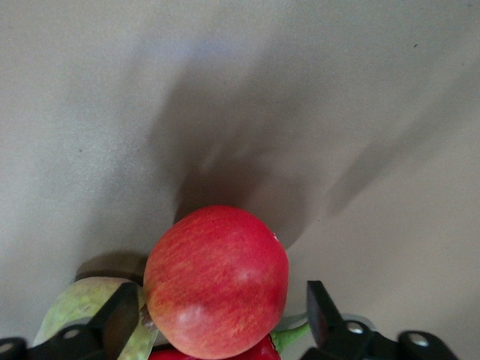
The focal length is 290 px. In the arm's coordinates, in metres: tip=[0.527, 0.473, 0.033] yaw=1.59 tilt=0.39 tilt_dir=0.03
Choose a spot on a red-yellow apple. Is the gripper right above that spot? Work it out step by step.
Red-yellow apple: pixel (217, 281)
Where the gripper would land: (222, 286)
Offset right in the image: about 0.000 m
Offset up in the image: about 0.027 m
Image right, in the arm's axes = (cos(yaw), sin(yaw)) = (cos(1.59), sin(1.59)) = (-0.019, 1.000)
Image up, in the arm's axes = (-sin(yaw), cos(yaw)) = (-1.000, -0.019)
Move = offset right * image right + offset up * image up = 0.000 * (-0.019, 1.000) + 0.027 * (-1.000, -0.019) = (-0.027, -0.001) m
Target = tip + move = (0.527, 0.473) + (-0.027, -0.001) = (0.500, 0.472) m
Distance to move = sqrt((-0.027)^2 + (-0.001)^2) = 0.027 m
Lined up (within 0.02 m)? 0.027 >= 0.02, so no
